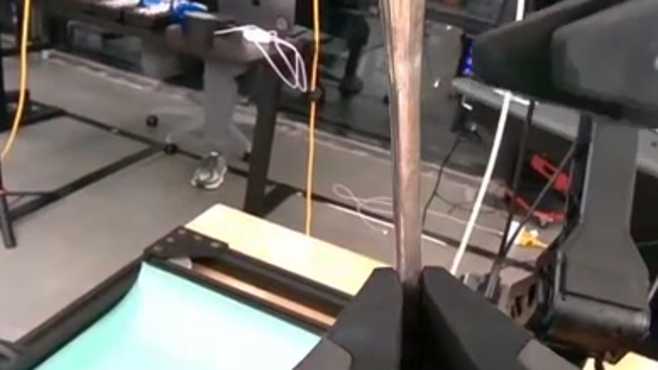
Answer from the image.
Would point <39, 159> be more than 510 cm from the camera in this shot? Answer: no
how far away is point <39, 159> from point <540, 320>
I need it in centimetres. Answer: 250.6 cm
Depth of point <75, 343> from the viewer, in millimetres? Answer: 438 mm
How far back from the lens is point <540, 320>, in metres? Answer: 0.380 m
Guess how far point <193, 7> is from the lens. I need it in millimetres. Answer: 1992 mm
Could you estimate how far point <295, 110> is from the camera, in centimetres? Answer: 333.8 cm
